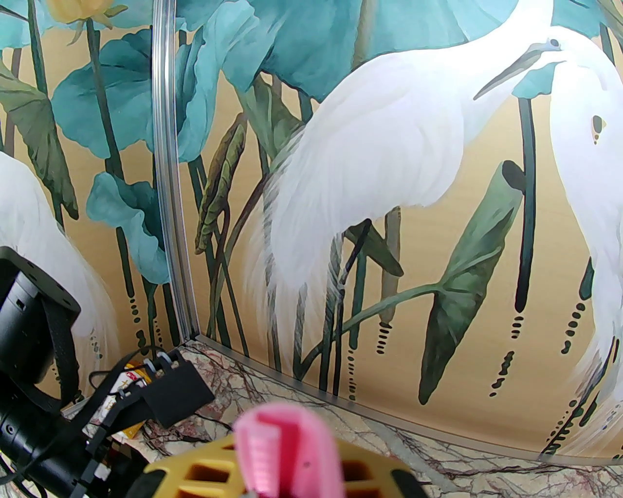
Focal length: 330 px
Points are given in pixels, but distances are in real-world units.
Prompt: Length of the straight line joining the point at <486, 365> and the point at <182, 258>?
Response: Approximately 593 millimeters.

Prompt: Relative to the camera, is the point at <317, 313> nearer than the point at <486, 365>?
Response: Nope.

Prompt: Which is further off, the point at <475, 151> or the point at <331, 193>?
Response: The point at <331, 193>.

Prompt: Determine the distance from the point at <331, 193> to the point at <287, 283>.
Response: Approximately 167 millimeters.

Prompt: Estimate the distance from the camera to the point at <534, 196>.
Response: Approximately 267 millimeters.

Prompt: The point at <287, 283> — depth?
Response: Approximately 520 millimeters.

Prompt: I want to know how far the point at <182, 258> is from the camera.
Response: Approximately 666 millimeters.

